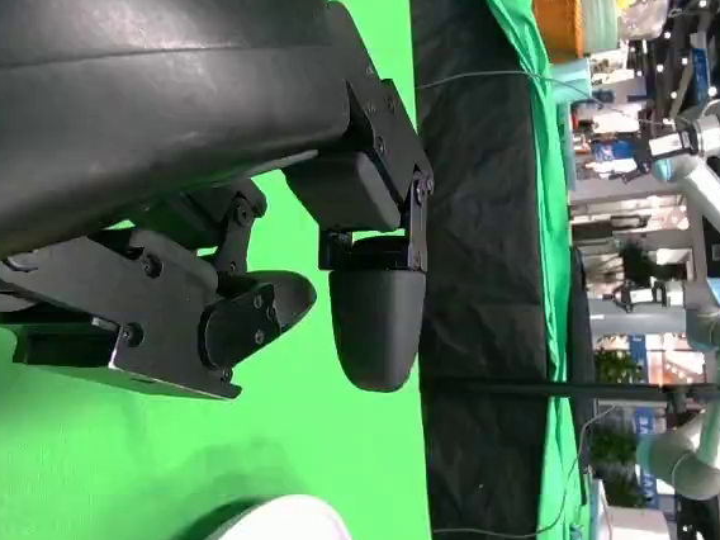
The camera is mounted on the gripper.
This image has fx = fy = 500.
does the point at x=109, y=469 sit further than 0.09 meters away from the lens Answer: yes
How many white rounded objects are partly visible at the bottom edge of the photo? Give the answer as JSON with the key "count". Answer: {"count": 1}
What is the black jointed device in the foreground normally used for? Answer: It is a gripper, used for grasping and holding objects.
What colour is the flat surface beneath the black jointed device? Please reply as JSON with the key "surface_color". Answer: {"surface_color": "green"}
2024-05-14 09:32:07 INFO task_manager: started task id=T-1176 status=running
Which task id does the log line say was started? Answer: T-1176
Now find how far the point at x=326, y=379 is from the spot at pixel x=284, y=538. I need it in meters. Tell me briefly. Answer: Approximately 0.101 meters.
Tell me the distance from the viewpoint to the spot at pixel x=284, y=538. I need it in meters. Answer in a sentence. Answer: The camera is 0.257 meters from the spot at pixel x=284, y=538.
